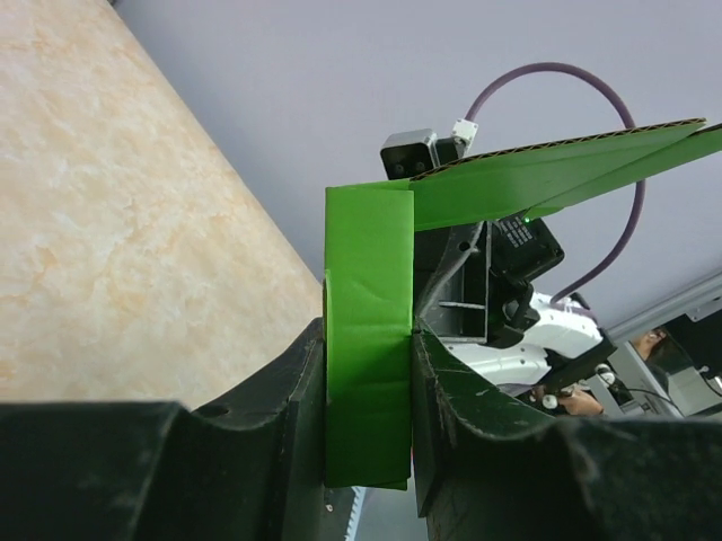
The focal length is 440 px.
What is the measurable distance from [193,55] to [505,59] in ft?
1.781

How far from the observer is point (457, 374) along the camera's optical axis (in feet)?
0.306

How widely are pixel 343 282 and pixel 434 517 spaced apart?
0.203 feet

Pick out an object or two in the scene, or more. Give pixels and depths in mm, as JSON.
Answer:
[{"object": "green wall panel", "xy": [367, 338], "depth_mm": 120}]

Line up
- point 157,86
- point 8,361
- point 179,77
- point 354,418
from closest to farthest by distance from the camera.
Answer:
point 354,418
point 8,361
point 157,86
point 179,77

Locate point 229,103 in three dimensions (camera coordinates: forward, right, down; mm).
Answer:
(797, -249, -306)

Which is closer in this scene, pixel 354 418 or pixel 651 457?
pixel 651 457

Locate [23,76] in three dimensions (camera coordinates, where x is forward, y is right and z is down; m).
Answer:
(0.469, -0.370, -0.210)

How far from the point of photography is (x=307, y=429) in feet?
0.275

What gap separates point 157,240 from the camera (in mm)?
507

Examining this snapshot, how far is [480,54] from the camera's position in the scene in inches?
27.70

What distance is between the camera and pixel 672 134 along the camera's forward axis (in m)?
0.126

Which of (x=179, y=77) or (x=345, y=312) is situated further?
(x=179, y=77)

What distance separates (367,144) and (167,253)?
410 millimetres

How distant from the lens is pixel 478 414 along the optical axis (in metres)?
0.071

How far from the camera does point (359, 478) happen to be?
11.7 centimetres

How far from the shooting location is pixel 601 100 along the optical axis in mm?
693

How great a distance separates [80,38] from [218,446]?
74.8 centimetres
